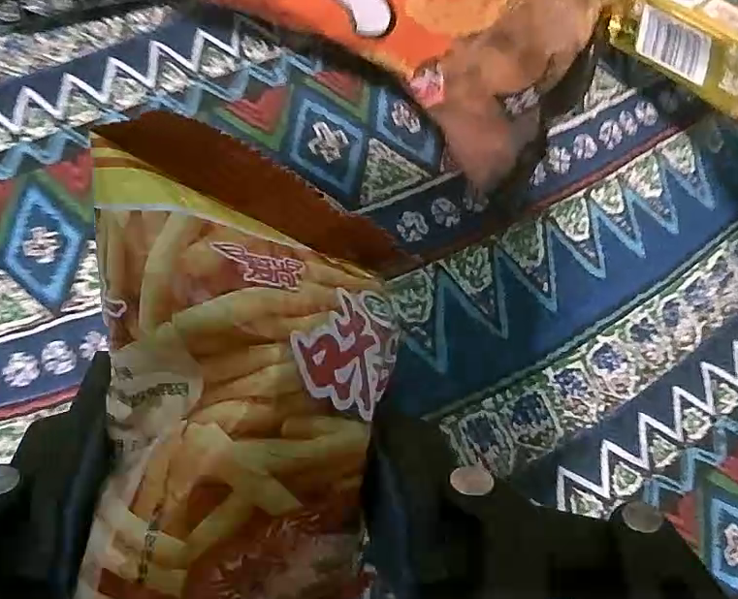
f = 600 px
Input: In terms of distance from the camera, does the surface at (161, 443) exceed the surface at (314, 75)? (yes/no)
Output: no
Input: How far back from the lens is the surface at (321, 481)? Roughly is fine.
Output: 0.09 meters
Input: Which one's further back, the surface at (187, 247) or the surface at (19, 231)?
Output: the surface at (19, 231)
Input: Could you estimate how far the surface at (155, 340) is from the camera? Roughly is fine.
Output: 0.08 meters
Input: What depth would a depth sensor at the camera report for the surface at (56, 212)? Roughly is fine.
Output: 0.19 meters
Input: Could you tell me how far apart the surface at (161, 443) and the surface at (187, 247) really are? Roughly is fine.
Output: 0.03 meters
